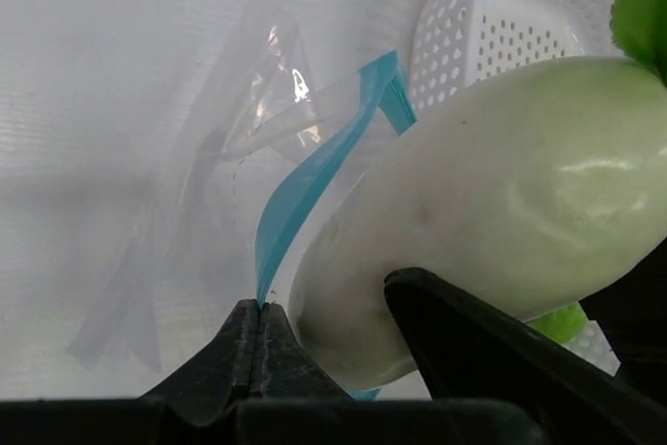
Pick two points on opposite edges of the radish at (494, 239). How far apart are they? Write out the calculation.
Physical span ≈ 5.1 cm
Opposite edges: (437, 106), (529, 318)
Span in pixels = √((529 - 437)² + (318 - 106)²) = 231 px
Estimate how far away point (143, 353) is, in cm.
31.0
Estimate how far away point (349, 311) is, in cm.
12.4
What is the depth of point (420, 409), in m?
0.034
